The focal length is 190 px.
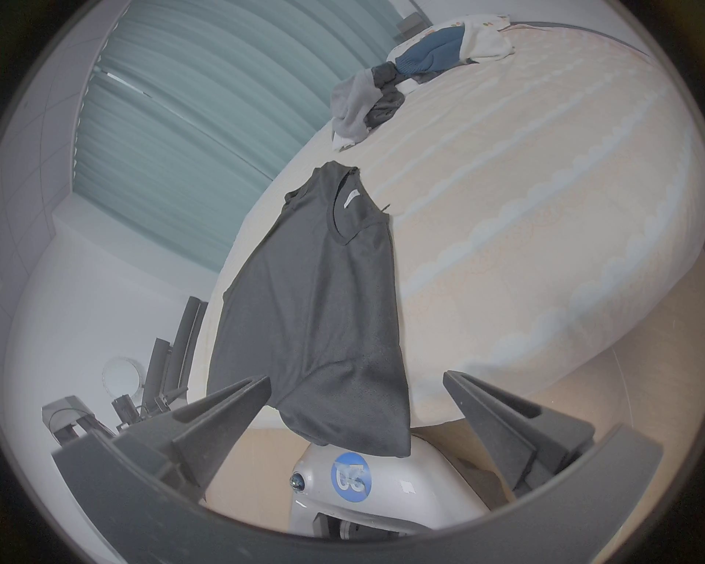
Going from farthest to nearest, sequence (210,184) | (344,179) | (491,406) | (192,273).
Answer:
(192,273), (210,184), (344,179), (491,406)

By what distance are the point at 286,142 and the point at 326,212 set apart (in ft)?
4.92

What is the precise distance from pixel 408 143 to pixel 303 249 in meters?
0.23

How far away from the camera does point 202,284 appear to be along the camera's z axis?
213.4 cm

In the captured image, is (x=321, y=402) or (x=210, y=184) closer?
(x=321, y=402)

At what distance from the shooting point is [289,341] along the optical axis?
22.1 cm

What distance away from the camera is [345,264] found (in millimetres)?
210

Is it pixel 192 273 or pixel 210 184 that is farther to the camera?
pixel 192 273

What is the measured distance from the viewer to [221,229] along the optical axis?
1822 mm

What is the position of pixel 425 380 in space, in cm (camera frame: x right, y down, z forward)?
(5.0, 6.7, 11.5)

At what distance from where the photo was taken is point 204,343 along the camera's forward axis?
64.1cm

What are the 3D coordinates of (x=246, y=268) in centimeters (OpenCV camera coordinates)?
(-31.7, -4.0, 52.6)

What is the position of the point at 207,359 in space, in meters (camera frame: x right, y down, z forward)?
(-0.500, 0.266, 0.531)

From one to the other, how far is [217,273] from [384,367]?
2971 mm

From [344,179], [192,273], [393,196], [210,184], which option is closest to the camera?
[393,196]

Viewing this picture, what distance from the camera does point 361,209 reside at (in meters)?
0.23

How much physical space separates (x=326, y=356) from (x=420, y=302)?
97 mm

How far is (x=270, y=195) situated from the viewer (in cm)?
95.8

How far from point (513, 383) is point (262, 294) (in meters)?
0.38

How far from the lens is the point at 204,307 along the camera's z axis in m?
2.04

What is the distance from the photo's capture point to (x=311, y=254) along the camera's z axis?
0.903 ft

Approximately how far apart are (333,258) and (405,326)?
0.13 meters

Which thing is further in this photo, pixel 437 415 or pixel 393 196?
pixel 393 196
